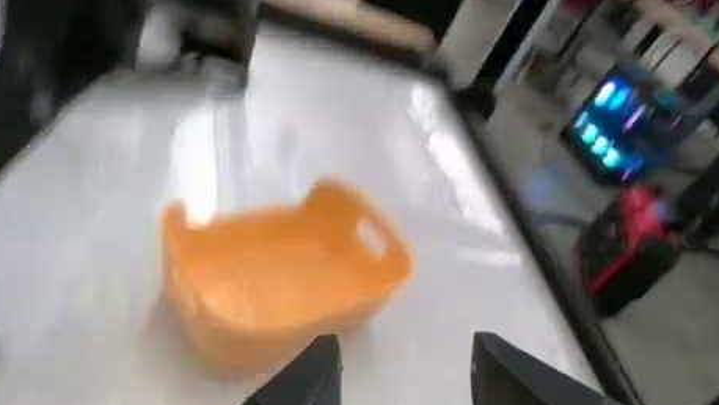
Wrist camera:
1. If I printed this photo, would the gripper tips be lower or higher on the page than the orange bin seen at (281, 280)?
lower
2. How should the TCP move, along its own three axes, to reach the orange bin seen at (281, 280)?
6.1 cm left / 7.4 cm down / 24.8 cm forward
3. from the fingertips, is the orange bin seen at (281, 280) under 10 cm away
no
